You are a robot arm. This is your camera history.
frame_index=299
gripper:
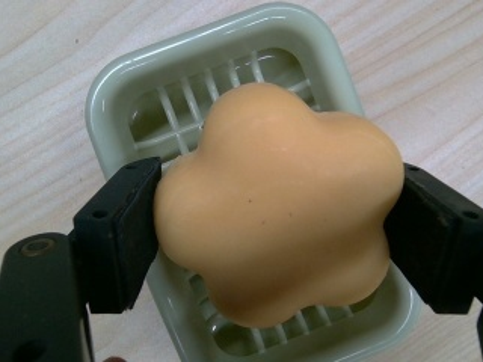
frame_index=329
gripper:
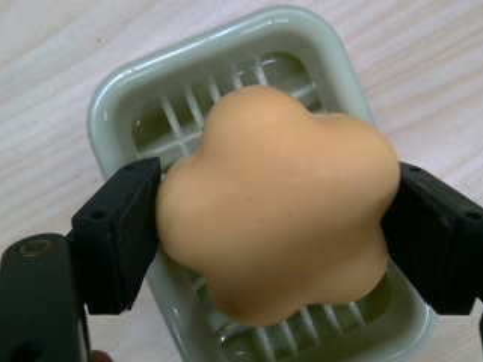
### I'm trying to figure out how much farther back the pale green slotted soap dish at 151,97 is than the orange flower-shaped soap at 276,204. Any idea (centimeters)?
4.2

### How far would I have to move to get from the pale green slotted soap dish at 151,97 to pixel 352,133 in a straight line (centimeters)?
7.3

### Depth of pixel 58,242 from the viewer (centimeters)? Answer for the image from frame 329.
6.9

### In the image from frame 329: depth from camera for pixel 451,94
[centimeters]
13.5

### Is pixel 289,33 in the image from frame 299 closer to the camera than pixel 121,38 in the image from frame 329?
Yep

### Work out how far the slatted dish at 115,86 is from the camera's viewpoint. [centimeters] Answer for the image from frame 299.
10.5

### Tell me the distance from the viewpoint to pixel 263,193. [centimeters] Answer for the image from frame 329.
7.5

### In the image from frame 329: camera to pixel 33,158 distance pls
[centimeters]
13.2

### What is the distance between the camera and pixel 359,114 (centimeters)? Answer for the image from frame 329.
11.4

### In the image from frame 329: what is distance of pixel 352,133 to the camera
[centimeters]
7.8

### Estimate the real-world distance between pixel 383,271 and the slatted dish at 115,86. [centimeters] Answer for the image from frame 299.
9.7

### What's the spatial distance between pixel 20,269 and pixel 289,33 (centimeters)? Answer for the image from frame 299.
10.0

